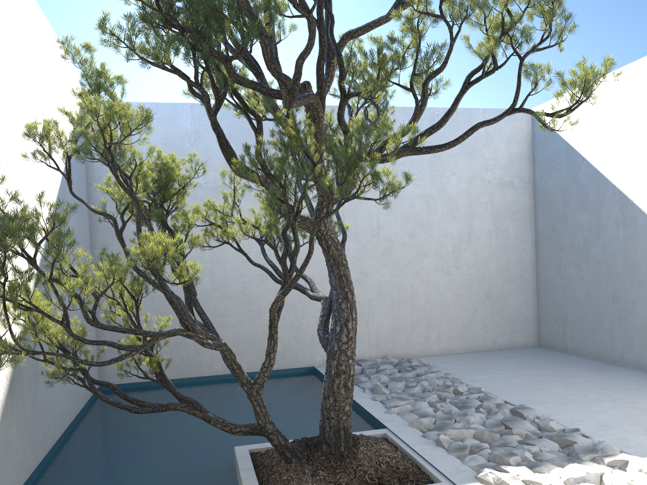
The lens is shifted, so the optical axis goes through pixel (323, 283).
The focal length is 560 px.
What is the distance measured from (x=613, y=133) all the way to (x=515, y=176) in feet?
4.28

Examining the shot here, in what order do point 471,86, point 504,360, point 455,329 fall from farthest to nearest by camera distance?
point 455,329 → point 504,360 → point 471,86

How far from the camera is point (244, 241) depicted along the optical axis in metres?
5.74

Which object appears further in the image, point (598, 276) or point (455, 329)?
point (455, 329)

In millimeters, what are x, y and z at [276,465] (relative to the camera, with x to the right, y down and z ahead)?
(-251, 972, 2982)

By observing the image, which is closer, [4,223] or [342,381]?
[4,223]

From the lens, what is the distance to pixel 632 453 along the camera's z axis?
3040mm

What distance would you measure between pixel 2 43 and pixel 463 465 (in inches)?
133

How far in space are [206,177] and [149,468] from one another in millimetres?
3197

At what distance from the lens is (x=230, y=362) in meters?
2.80

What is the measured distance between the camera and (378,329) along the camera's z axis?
240 inches

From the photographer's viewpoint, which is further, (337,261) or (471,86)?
(337,261)

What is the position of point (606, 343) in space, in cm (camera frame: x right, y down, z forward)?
(277, 59, 547)

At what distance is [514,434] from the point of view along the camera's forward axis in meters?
3.36

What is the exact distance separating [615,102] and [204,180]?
399 cm

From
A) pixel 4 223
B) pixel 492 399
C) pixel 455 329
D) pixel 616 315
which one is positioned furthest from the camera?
pixel 455 329

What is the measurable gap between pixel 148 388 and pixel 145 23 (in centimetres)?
409

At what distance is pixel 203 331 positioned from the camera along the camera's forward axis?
2728mm

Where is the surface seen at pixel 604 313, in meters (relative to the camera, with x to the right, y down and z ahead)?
(2.76, 0.30, 5.47)

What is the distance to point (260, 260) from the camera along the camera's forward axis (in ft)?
19.0

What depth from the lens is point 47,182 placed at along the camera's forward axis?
388 centimetres

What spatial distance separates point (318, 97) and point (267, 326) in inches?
146

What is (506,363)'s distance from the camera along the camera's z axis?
563 centimetres
